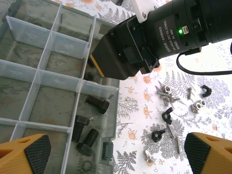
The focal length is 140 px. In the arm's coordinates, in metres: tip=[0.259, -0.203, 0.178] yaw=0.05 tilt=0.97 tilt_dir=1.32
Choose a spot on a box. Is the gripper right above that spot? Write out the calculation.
Box: pixel (30, 33)
Where the gripper would land: (80, 150)
Gap right in the picture: about -0.104 m
Gap up in the picture: about 0.176 m
Picture right, in the arm's axes = (cos(yaw), sin(yaw)) = (cos(0.05), sin(0.05)) = (0.999, 0.050)
Picture up, in the arm's axes = (-sin(yaw), cos(yaw)) = (-0.050, 0.999)
Move = gap right * picture right + gap up * picture up = -0.104 * (0.999, 0.050) + 0.176 * (-0.050, 0.999) = (-0.113, 0.171) m
Goal = tip + move = (0.259, -0.203) + (-0.113, 0.171) = (0.146, -0.032) m
Length of the move = sqrt((-0.113)^2 + 0.171^2) = 0.205 m
Lined up (within 0.02 m)? 0.205 >= 0.02, so no
